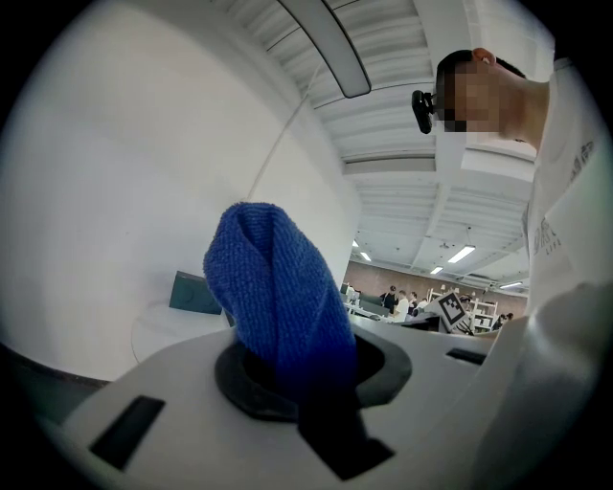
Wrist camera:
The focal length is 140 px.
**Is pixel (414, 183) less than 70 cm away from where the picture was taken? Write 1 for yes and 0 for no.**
0

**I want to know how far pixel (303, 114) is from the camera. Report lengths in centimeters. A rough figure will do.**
Somewhere near 101 cm.

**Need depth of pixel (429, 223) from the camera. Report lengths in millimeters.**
Depth: 1990 mm.

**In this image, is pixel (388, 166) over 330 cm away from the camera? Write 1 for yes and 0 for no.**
0

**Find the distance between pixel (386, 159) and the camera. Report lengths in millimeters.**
I'd estimate 1393 mm.

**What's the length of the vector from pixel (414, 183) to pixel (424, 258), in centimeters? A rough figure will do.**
approx 311 cm

